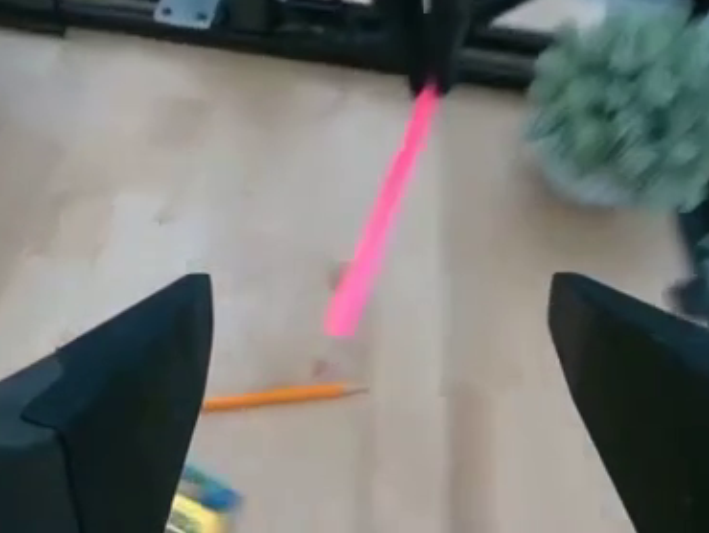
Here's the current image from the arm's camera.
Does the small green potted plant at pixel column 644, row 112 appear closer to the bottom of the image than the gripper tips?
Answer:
No.
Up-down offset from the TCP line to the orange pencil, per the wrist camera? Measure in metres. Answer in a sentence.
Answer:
Seen from the wrist camera, the orange pencil sits off the gripper axis vertically, at 0.177 m down.
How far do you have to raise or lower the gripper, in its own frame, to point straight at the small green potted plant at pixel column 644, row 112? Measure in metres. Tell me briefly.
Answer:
It's 0.027 m down.
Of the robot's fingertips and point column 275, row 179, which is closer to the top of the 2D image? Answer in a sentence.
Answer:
Point column 275, row 179 is nearer the top of the 2D image than the robot's fingertips.
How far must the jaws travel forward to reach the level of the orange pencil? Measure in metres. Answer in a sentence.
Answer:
Along the tool axis, the orange pencil sits beyond the tool tip by 0.205 m.
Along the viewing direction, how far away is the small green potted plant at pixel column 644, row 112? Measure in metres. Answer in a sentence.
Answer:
From where the picture was taken, the small green potted plant at pixel column 644, row 112 is about 0.387 m away.
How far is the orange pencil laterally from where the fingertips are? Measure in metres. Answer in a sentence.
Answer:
The lateral offset of the orange pencil from the gripper fingertips is 0.030 m to the left.
